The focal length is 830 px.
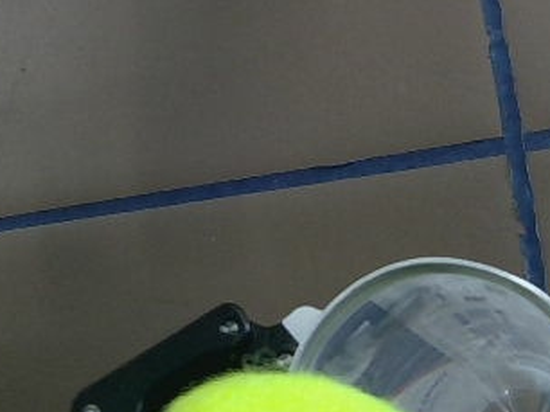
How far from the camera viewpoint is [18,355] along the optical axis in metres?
0.549

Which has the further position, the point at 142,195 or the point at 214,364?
the point at 142,195

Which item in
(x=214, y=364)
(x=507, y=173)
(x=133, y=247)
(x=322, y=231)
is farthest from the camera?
(x=133, y=247)

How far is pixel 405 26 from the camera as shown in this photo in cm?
48.1

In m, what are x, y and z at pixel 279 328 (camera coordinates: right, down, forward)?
(0.001, 0.039, 0.275)

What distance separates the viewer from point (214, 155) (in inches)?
20.30

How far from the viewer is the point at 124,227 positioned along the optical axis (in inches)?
20.96

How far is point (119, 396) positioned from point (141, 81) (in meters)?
0.325

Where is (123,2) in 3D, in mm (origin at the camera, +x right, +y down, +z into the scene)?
(-105, -140, 560)

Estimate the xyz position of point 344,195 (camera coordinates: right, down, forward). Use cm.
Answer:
(3.9, -0.6, 48.0)

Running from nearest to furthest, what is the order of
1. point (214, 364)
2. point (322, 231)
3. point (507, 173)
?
point (214, 364) < point (507, 173) < point (322, 231)

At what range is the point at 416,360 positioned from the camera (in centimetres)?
27.1

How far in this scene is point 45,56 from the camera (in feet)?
1.903

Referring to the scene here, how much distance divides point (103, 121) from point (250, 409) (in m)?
0.433

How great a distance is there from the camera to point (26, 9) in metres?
0.593

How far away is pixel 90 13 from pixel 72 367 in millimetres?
242

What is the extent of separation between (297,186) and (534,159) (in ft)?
0.432

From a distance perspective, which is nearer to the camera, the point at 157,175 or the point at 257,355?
the point at 257,355

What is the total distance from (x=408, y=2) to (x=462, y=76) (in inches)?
2.19

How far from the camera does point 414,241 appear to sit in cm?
46.1

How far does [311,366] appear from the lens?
0.260 meters

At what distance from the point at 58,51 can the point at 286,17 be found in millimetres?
175

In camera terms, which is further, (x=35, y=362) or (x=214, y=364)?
(x=35, y=362)
